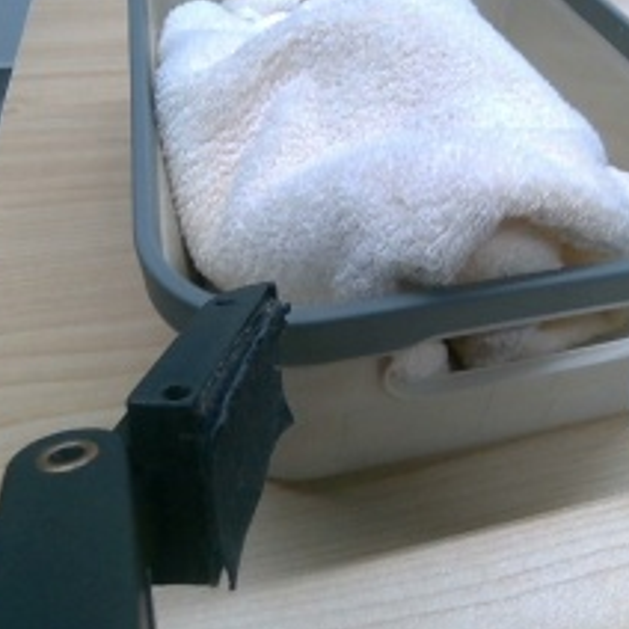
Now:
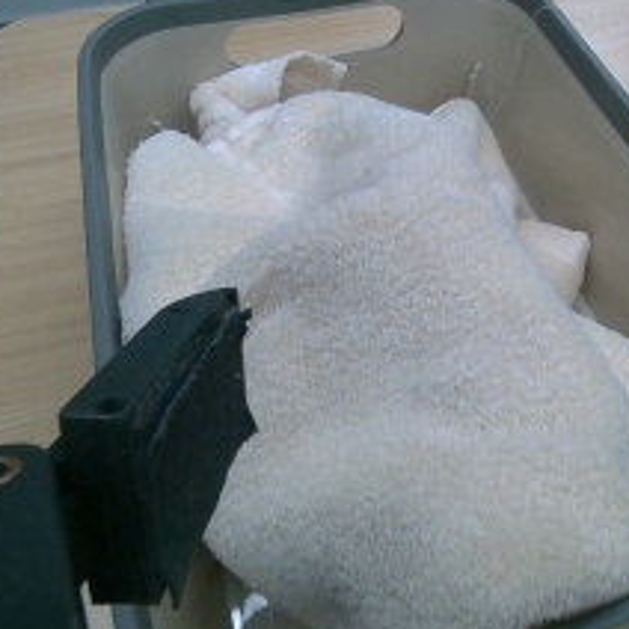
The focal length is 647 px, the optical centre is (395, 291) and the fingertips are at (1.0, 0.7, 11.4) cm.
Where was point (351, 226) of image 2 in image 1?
[366, 10]
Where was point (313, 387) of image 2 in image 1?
[323, 128]
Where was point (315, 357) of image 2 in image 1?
[327, 106]
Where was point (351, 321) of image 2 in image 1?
[361, 78]
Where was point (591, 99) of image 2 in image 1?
[575, 12]
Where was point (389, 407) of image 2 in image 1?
[390, 136]
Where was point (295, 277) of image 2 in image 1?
[314, 47]
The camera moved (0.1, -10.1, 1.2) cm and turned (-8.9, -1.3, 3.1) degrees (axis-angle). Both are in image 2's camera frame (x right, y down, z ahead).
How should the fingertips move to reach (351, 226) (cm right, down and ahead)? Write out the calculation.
In image 1: (366, 10)
Lens distortion: small
Without the rotation = (366, 10) rotated by (8.9, 1.3, -3.1) degrees = (360, -117)
Parallax in y = -117 - 226 = -343 px
Pixels from centre = -117 - 291 = -408 px
Depth = (focal length * move down - pixels from centre * move ahead) / parallax = (647 * (-10.1) - (-408) * 1.2) / (-343) = (-6534.7 - (-489.6)) / (-343) = -6045.1 / (-343) = 17.6 cm
Right of the camera = (x - centre x) * depth / focal length = (351 - 395) * 17.6 / 647 = -1.2 cm
Down from the camera = (y - centre y) * depth / focal length = (226 - 291) * 17.6 / 647 = -1.8 cm
From the fingertips = (right, down, depth) - fingertips = (-1.2, -1.8, 17.6) - (1.0, 0.7, 11.4) = (-2.2, -2.5, 6.2) cm
Between the fingers? no
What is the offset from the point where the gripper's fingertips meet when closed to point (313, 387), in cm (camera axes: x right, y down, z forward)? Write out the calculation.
In image 1: (323, 128)
Lens distortion: small
Without the rotation = (323, 128) rotated by (8.9, 1.3, -3.1) degrees = (322, 21)
Parallax in y = 21 - 387 = -366 px
Pixels from centre = 21 - 291 = -270 px
Depth = (focal length * move down - pixels from centre * move ahead) / parallax = (647 * (-10.1) - (-270) * 1.2) / (-366) = (-6534.7 - (-324)) / (-366) = -6210.7 / (-366) = 17.0 cm
Right of the camera = (x - centre x) * depth / focal length = (313 - 395) * 17.0 / 647 = -2.2 cm
Down from the camera = (y - centre y) * depth / focal length = (387 - 291) * 17.0 / 647 = 2.5 cm
From the fingertips = (right, down, depth) - fingertips = (-2.2, 2.5, 17.0) - (1.0, 0.7, 11.4) = (-3.2, 1.8, 5.6) cm
Between the fingers? no
